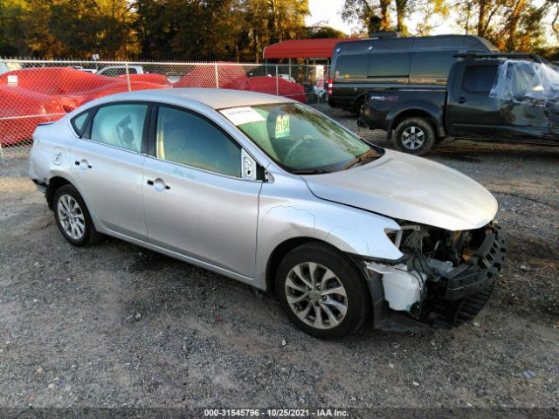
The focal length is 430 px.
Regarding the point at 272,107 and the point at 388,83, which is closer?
the point at 272,107

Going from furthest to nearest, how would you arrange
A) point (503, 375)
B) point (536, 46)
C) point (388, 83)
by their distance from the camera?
point (536, 46) > point (388, 83) > point (503, 375)

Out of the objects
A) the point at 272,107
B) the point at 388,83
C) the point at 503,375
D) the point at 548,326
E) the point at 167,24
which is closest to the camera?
the point at 503,375

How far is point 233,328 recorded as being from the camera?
3.13 metres

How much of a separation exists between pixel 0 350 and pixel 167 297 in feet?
3.86

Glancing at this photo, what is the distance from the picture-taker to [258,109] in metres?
3.54

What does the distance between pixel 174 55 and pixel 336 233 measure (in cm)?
4751

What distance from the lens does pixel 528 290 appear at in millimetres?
3514

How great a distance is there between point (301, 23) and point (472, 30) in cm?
2080

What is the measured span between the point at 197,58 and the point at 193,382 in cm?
4574

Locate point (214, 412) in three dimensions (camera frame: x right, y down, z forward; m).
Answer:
(-0.36, 1.12, 2.36)

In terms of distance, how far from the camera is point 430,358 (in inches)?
109

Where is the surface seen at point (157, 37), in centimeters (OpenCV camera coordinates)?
(-1322, -1862, 4634)

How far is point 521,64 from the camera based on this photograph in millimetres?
7316

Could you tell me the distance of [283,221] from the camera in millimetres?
2809

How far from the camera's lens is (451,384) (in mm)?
2541

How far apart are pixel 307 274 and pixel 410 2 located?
31.3 meters

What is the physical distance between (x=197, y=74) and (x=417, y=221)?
11910 mm

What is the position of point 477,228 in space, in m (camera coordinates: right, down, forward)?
(1.27, 0.12, 2.73)

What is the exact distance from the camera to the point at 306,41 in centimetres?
3594

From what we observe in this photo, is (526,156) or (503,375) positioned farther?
(526,156)

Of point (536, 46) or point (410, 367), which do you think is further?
point (536, 46)

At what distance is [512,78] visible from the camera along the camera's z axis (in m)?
7.35
